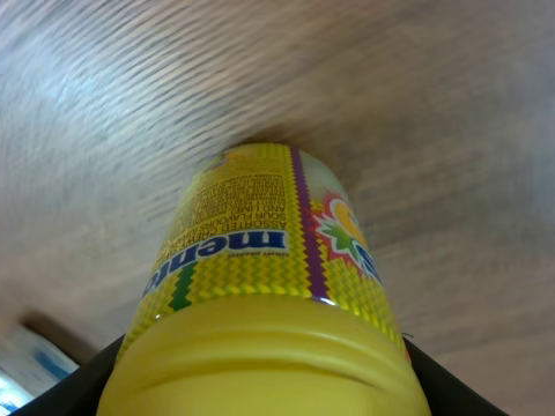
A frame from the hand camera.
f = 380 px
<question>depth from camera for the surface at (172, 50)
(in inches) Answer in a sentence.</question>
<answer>The camera is separated from the surface at (172, 50) by 4.4 inches.</answer>
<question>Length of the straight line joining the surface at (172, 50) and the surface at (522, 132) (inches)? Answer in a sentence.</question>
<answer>A string stretched from the surface at (172, 50) to the surface at (522, 132) would measure 4.3 inches.</answer>
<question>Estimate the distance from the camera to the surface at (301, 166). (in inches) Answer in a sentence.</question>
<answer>Looking through the camera, the surface at (301, 166) is about 4.2 inches away.</answer>
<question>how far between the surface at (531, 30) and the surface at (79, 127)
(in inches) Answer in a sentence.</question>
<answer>The surface at (531, 30) and the surface at (79, 127) are 5.5 inches apart.</answer>
